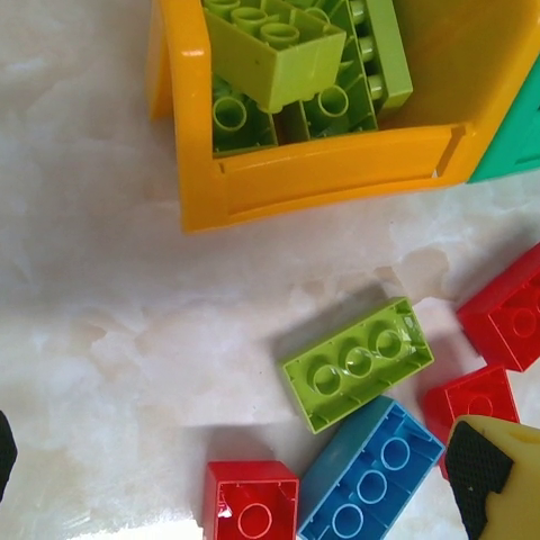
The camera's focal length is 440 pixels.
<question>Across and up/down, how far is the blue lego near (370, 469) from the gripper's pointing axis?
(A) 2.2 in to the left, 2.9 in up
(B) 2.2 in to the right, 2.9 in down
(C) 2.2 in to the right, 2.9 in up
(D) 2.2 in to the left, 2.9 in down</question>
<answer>(B)</answer>
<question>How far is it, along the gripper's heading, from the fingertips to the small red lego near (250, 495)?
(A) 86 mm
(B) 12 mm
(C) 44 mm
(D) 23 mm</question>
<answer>(C)</answer>
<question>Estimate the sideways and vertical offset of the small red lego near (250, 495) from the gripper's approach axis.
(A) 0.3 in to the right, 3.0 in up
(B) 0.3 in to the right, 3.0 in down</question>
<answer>(B)</answer>
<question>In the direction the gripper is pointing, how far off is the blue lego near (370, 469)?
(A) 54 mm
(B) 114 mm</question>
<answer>(A)</answer>
